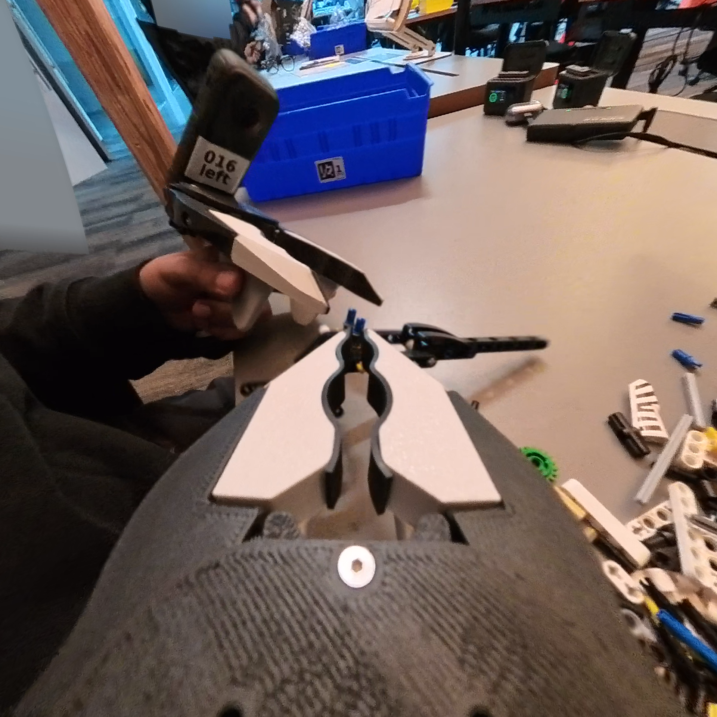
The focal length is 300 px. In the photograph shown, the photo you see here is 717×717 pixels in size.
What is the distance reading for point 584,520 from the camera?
14.6 centimetres

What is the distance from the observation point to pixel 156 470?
0.710 feet

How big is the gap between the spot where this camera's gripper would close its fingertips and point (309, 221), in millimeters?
310

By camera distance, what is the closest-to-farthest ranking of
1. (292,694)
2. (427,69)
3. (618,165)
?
1. (292,694)
2. (618,165)
3. (427,69)

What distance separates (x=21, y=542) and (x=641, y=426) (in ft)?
1.080

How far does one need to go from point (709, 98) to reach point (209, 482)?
2.773 m

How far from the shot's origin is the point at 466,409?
0.286 ft

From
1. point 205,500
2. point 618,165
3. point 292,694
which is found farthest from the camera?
point 618,165

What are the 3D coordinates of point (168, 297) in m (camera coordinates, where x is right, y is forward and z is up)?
(-0.152, 0.241, 0.049)

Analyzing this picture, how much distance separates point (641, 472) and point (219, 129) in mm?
326

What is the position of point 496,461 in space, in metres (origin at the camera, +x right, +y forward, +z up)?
(0.033, 0.072, -0.025)

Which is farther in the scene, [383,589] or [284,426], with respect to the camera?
[284,426]

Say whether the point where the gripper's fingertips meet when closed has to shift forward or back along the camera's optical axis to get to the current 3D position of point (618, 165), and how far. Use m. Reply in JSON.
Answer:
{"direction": "forward", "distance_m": 0.225}

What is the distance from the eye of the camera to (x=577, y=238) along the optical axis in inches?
11.61

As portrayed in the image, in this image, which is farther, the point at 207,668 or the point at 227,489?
the point at 227,489

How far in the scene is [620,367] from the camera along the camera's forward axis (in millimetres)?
199

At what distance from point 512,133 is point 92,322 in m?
0.643

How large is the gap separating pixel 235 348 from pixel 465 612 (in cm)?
26.0

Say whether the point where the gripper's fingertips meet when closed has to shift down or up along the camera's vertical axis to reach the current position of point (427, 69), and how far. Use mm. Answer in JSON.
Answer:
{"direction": "up", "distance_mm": 799}

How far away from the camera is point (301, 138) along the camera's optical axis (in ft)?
1.318

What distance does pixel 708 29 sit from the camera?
46.44 inches

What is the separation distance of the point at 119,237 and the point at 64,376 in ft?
9.086

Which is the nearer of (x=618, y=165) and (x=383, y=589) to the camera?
(x=383, y=589)

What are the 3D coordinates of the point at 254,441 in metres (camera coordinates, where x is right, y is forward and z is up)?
(-0.027, 0.077, -0.021)

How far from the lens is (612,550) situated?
0.137 m

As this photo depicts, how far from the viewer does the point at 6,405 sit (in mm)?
177

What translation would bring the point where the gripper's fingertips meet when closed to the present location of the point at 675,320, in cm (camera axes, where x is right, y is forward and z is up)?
(22.8, 6.3, 1.3)
